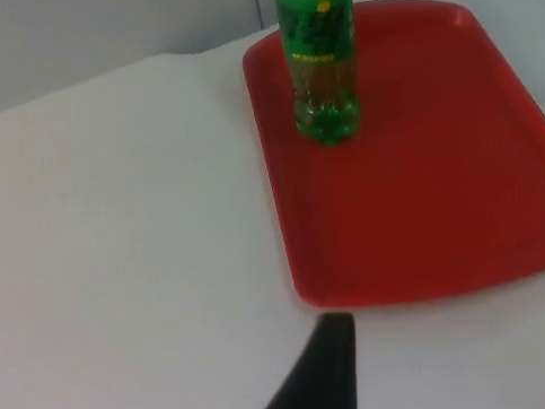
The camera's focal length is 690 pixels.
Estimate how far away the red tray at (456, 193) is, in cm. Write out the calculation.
Physical size ≈ 25.6 cm
Opposite edges: (271, 181), (544, 116)
Size in the image = √((544 − 271)² + (181 − 116)²) = 281 px
Depth = focal length × physical size ÷ size in the image = 690 × 25.6 ÷ 281 = 62.9 cm
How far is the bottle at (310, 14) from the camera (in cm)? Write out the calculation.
Physical size ≈ 5.7 cm
Opposite edges: (279, 17), (351, 12)
Size in the image = √((351 − 279)² + (17 − 12)²) = 72 px
Depth = focal length × physical size ÷ size in the image = 690 × 5.7 ÷ 72 = 54.6 cm
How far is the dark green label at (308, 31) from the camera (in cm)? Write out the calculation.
Physical size ≈ 5.8 cm
Opposite edges: (282, 35), (352, 26)
Size in the image = √((352 − 282)² + (35 − 26)²) = 71 px
Depth = focal length × physical size ÷ size in the image = 690 × 5.8 ÷ 71 = 56.4 cm
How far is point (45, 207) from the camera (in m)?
0.614
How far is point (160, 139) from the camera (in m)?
0.669
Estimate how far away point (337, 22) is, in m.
0.548
